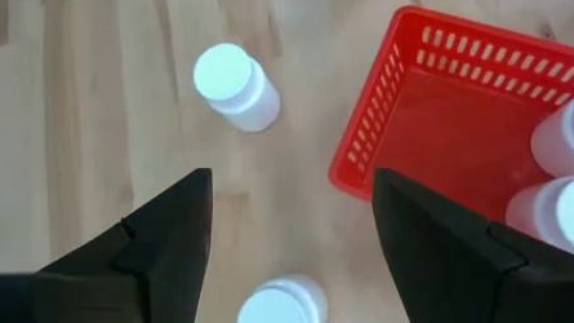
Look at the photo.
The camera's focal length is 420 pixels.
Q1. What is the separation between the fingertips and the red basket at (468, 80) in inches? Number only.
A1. 8.1

